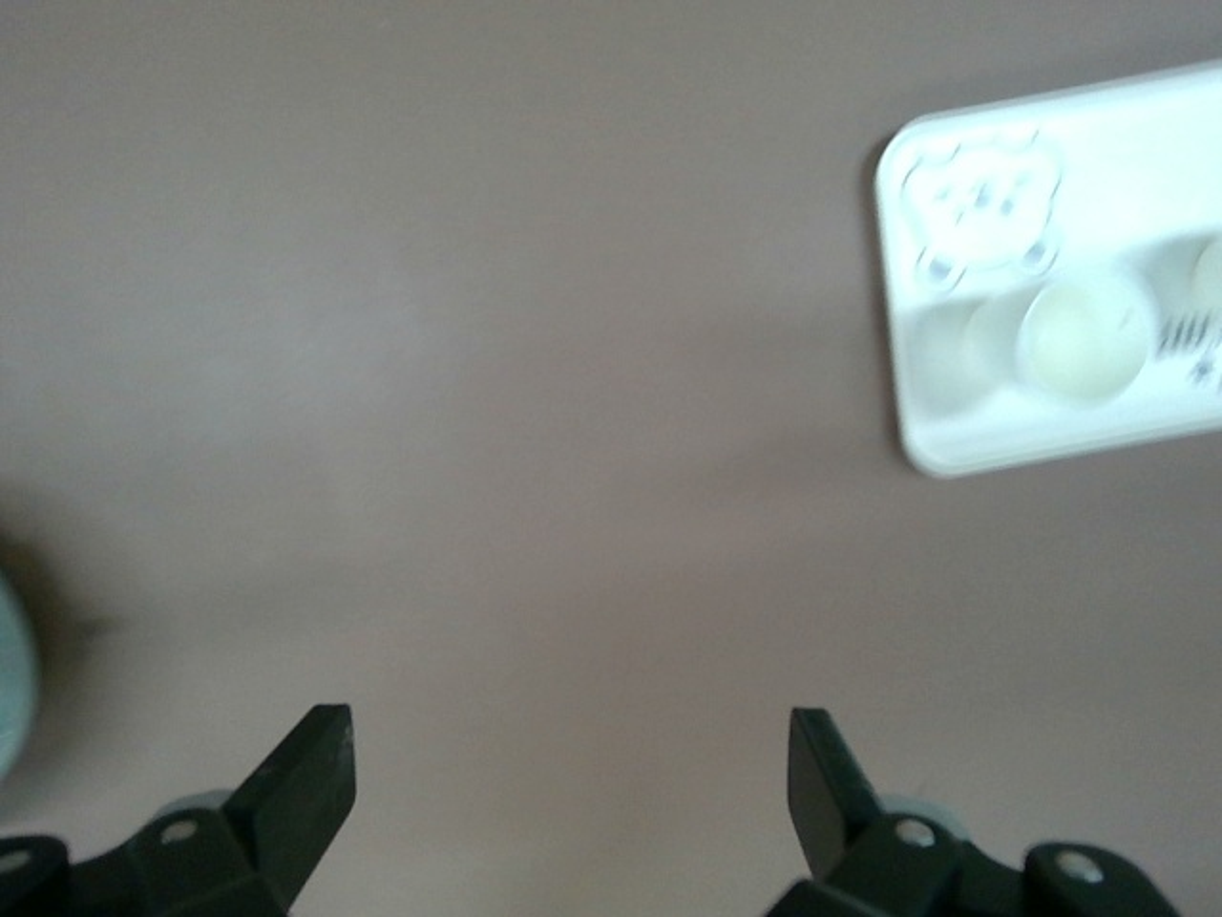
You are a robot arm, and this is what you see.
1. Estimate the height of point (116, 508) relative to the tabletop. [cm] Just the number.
0.0
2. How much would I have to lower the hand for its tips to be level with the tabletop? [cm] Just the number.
33.2
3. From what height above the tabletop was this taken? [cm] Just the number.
48.2
